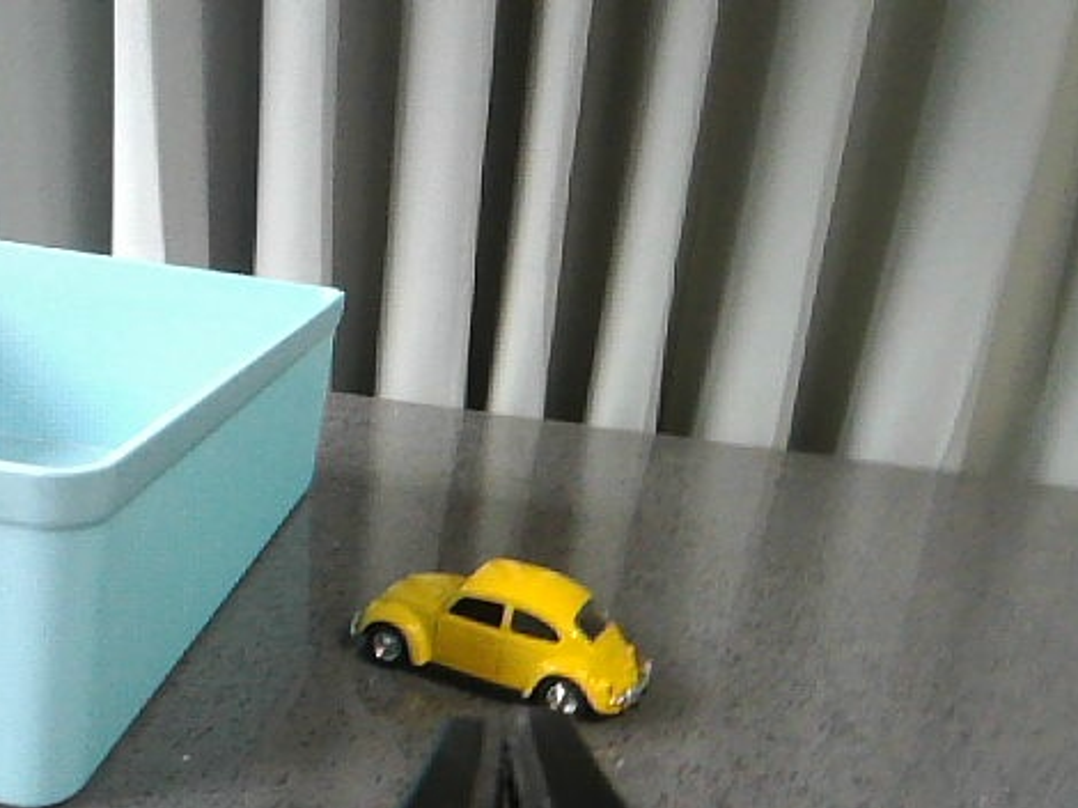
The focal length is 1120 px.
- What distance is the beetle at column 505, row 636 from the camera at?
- I'd say 405 mm.
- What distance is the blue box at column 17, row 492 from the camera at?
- I'd say 273 mm.
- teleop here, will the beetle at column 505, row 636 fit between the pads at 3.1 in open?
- yes
